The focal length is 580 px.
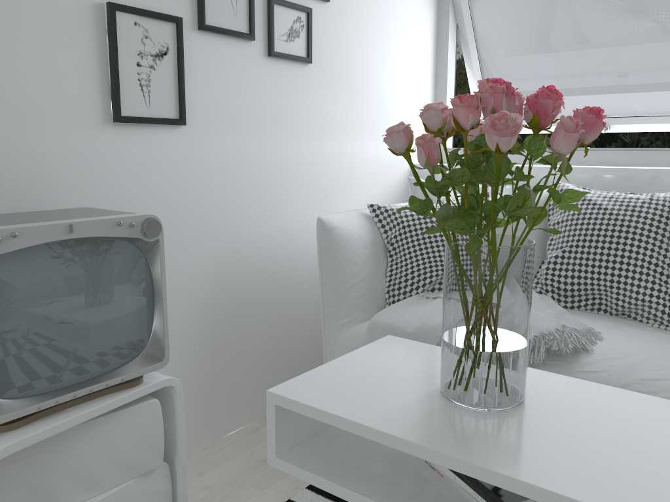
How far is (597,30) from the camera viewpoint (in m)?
2.58

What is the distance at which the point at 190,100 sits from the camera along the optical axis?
1755 millimetres

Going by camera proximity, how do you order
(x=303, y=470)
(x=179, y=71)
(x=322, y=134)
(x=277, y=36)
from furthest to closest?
1. (x=322, y=134)
2. (x=277, y=36)
3. (x=179, y=71)
4. (x=303, y=470)

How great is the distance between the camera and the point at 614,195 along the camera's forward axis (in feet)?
6.52

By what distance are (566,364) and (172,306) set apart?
115cm

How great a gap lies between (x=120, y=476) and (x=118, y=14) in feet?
3.78

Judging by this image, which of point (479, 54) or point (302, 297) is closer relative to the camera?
point (302, 297)

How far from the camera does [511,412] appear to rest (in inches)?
41.8

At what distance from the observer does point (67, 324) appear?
1.12m

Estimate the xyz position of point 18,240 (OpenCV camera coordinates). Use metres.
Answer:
(-0.56, -0.02, 1.02)

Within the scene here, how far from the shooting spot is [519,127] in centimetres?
82

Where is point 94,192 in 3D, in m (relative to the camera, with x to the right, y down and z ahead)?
(-0.64, -0.16, 1.54)

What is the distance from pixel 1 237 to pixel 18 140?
480 millimetres

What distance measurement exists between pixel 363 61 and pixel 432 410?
1732 millimetres

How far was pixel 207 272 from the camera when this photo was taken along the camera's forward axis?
1.88 meters

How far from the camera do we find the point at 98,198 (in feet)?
5.10

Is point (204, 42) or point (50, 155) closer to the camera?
point (50, 155)

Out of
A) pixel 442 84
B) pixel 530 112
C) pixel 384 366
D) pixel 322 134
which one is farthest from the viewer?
pixel 442 84

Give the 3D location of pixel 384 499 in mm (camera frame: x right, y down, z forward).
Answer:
(87, 440, 1027)

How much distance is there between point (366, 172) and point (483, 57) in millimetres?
996

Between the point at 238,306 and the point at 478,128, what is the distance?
113 cm

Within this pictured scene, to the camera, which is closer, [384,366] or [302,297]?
[384,366]

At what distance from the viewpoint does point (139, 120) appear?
1607 mm
